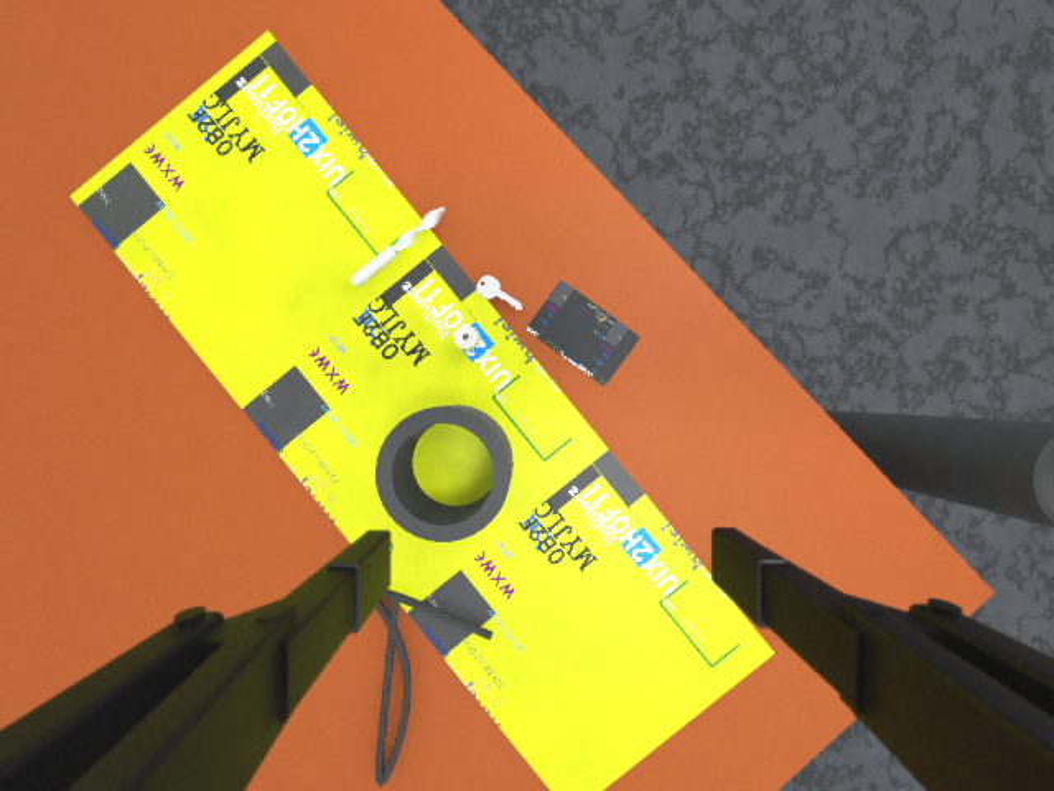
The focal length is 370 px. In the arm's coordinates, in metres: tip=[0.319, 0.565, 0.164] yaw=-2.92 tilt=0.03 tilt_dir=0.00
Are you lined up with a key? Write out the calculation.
Key: at (494, 290)
Spot straight below the gripper: (538, 453)
Gap right in the picture: about -0.037 m
Gap up in the picture: about 0.141 m
Picture right, in the arm's axes = (cos(yaw), sin(yaw)) = (cos(-2.92), sin(-2.92)) = (-0.976, -0.220)
Picture up, in the arm's axes = (-sin(yaw), cos(yaw)) = (0.220, -0.976)
Move = gap right * picture right + gap up * picture up = -0.037 * (-0.976, -0.220) + 0.141 * (0.220, -0.976) = (0.067, -0.129) m
New position = tip + move = (0.319, 0.565) + (0.067, -0.129) = (0.386, 0.436) m
Length of the move = sqrt(0.067^2 + (-0.129)^2) = 0.145 m
Lined up (within 0.02 m)? 0.145 >= 0.02, so no
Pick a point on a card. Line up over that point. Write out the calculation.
Card: at (582, 333)
Spot straight below the gripper: (538, 453)
Gap right in the picture: about 0.039 m
Gap up in the picture: about 0.104 m
Picture right, in the arm's axes = (cos(yaw), sin(yaw)) = (cos(-2.92), sin(-2.92)) = (-0.976, -0.220)
Picture up, in the arm's axes = (-sin(yaw), cos(yaw)) = (0.220, -0.976)
Move = gap right * picture right + gap up * picture up = 0.039 * (-0.976, -0.220) + 0.104 * (0.220, -0.976) = (-0.015, -0.110) m
New position = tip + move = (0.319, 0.565) + (-0.015, -0.110) = (0.304, 0.455) m
Length of the move = sqrt((-0.015)^2 + (-0.110)^2) = 0.111 m
Lined up before moving (within 0.02 m)? 0.111 >= 0.02, so no
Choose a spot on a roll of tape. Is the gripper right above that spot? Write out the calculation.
Roll of tape: at (415, 500)
Spot straight below the gripper: (538, 453)
Gap right in the picture: about -0.100 m
Gap up in the picture: about -0.034 m
Picture right, in the arm's axes = (cos(yaw), sin(yaw)) = (cos(-2.92), sin(-2.92)) = (-0.976, -0.220)
Picture up, in the arm's axes = (-sin(yaw), cos(yaw)) = (0.220, -0.976)
Move = gap right * picture right + gap up * picture up = -0.100 * (-0.976, -0.220) + (-0.034) * (0.220, -0.976) = (0.090, 0.055) m
New position = tip + move = (0.319, 0.565) + (0.090, 0.055) = (0.409, 0.620) m
Length of the move = sqrt(0.090^2 + 0.055^2) = 0.105 m
Lined up (within 0.02 m)? 0.105 >= 0.02, so no
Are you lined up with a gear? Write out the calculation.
Gear: at (463, 336)
Spot straight below the gripper: (538, 453)
Gap right in the picture: about -0.063 m
Gap up in the picture: about 0.100 m
Picture right, in the arm's axes = (cos(yaw), sin(yaw)) = (cos(-2.92), sin(-2.92)) = (-0.976, -0.220)
Picture up, in the arm's axes = (-sin(yaw), cos(yaw)) = (0.220, -0.976)
Move = gap right * picture right + gap up * picture up = -0.063 * (-0.976, -0.220) + 0.100 * (0.220, -0.976) = (0.083, -0.084) m
New position = tip + move = (0.319, 0.565) + (0.083, -0.084) = (0.402, 0.481) m
Length of the move = sqrt(0.083^2 + (-0.084)^2) = 0.118 m
Lined up (within 0.02 m)? 0.118 >= 0.02, so no
